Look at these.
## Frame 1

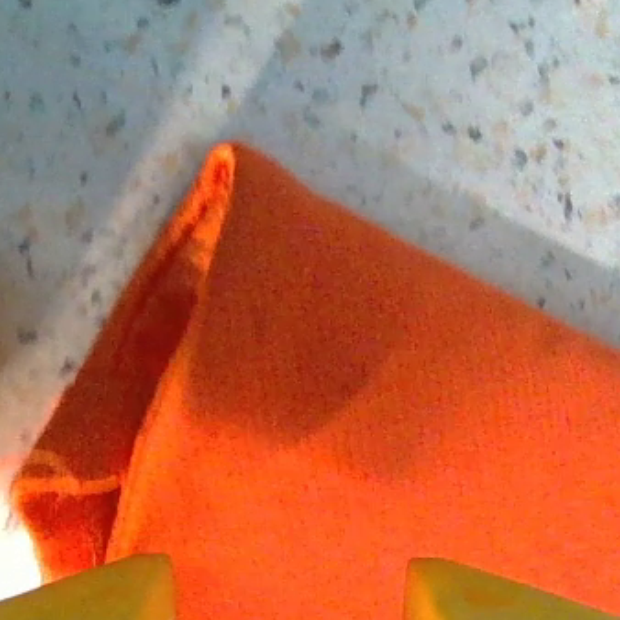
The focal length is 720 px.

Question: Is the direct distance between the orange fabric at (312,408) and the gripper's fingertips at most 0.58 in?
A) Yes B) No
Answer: B

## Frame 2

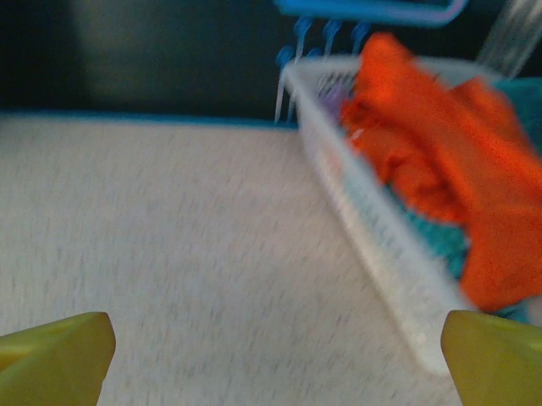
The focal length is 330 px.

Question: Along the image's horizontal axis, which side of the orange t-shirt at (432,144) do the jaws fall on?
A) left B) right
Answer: A

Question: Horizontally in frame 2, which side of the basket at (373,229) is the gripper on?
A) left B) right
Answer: A

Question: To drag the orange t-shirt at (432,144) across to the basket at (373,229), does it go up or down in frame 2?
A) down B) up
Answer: A

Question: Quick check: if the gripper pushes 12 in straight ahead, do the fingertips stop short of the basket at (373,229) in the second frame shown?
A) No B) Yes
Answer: A

